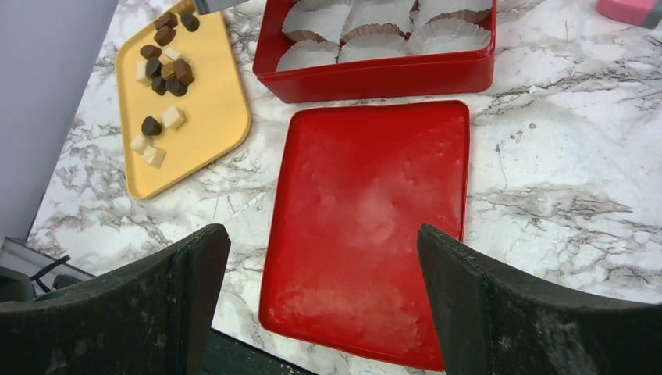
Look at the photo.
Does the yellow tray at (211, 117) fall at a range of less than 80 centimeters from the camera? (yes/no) Yes
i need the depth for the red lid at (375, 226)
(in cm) 34.2
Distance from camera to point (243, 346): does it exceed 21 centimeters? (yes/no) Yes
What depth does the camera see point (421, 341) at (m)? 0.300
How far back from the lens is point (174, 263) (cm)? 10.1
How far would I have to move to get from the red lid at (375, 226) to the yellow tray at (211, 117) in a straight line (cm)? 28.5
